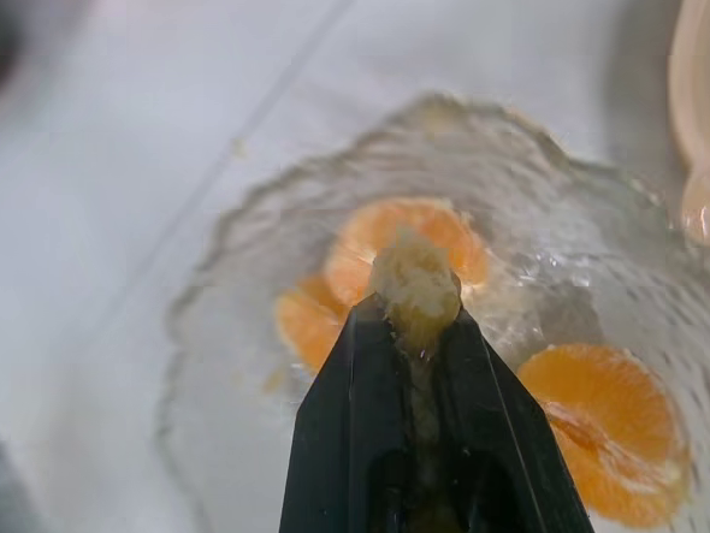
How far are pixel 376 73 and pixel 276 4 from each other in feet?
0.230

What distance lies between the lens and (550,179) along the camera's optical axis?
0.588 feet

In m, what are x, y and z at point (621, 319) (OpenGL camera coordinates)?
(0.095, -0.019, -0.169)

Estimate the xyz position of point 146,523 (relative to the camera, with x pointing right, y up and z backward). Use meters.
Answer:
(-0.119, -0.147, -0.269)

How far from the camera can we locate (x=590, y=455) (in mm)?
149

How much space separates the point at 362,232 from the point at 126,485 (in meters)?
0.214

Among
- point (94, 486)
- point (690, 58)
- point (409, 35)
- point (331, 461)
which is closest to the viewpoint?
point (331, 461)

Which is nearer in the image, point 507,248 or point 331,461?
point 331,461

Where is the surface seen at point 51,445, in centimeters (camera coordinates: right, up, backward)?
(-20.0, -11.8, -31.0)

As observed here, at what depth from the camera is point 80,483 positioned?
0.976ft

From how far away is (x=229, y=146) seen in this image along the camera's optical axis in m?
0.246

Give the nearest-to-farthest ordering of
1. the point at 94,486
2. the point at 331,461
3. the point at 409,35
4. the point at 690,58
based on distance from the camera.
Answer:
1. the point at 331,461
2. the point at 690,58
3. the point at 409,35
4. the point at 94,486

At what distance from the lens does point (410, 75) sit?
0.674 feet

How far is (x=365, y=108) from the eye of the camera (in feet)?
0.703

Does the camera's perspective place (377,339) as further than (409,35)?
No

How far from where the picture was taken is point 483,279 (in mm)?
180

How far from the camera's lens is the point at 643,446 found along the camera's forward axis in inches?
5.63

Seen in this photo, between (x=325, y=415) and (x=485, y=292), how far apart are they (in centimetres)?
12.5

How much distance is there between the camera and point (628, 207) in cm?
16.7

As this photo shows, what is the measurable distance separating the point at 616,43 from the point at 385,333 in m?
0.160

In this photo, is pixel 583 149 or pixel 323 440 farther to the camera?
pixel 583 149

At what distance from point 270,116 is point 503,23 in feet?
0.375

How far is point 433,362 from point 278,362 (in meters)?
0.157
